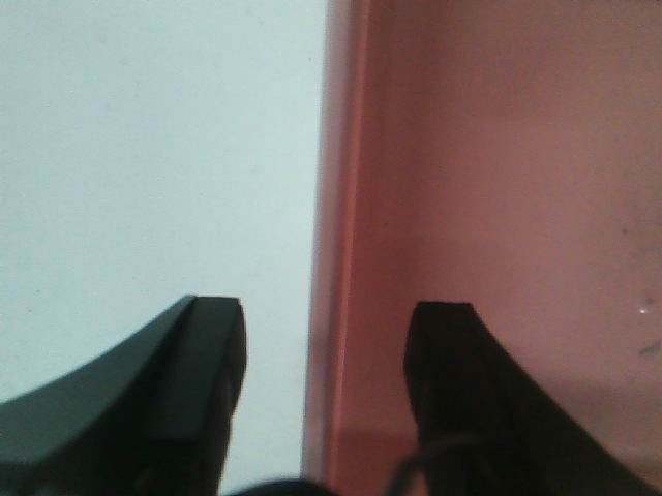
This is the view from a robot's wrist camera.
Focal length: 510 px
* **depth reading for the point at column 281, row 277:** 22.8 centimetres
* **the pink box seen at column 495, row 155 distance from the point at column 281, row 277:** 10.4 centimetres
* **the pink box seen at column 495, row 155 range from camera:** 20.5 centimetres
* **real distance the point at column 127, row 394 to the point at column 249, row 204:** 15.2 centimetres
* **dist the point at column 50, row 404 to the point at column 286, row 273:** 15.8 centimetres
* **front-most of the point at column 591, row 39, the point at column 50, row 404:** the point at column 50, row 404
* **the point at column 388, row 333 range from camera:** 22.1 centimetres
